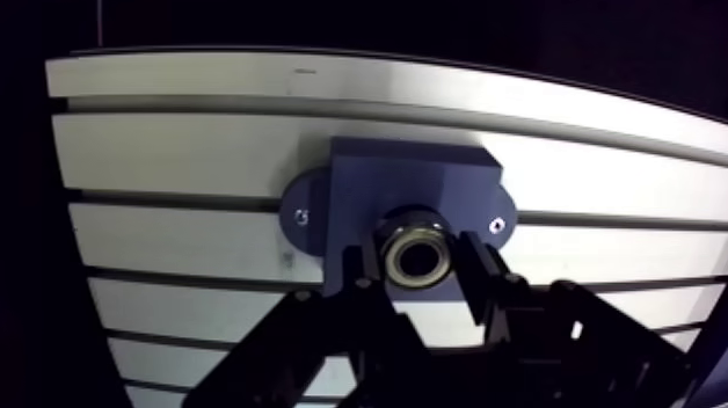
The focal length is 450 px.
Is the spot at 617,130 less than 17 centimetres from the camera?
no

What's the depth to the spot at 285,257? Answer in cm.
about 22.9 centimetres

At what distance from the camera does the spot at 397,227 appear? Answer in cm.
about 17.5 centimetres

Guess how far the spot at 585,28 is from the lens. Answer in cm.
about 18.8 centimetres

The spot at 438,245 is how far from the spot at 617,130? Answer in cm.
about 12.7 centimetres

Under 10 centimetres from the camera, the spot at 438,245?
no

